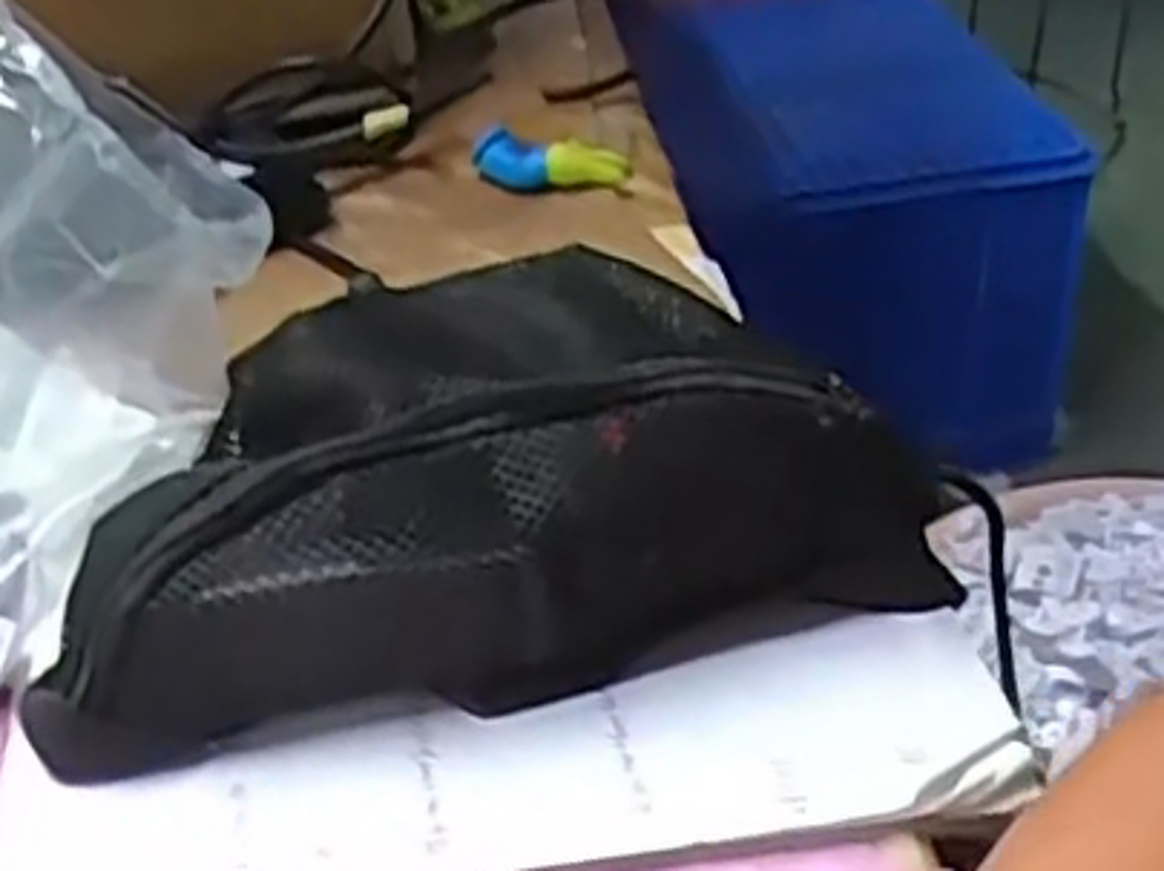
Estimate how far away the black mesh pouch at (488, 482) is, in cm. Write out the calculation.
Edge pixels: (25, 689), (940, 511)
True size ≈ 29.1 cm
Size in pixels = √((940 − 25)² + (689 − 511)²) = 932 px
Focal length ≈ 1700 px
Depth = focal length × true size ÷ size in pixels = 1700 × 29.1 ÷ 932 = 53.1 cm
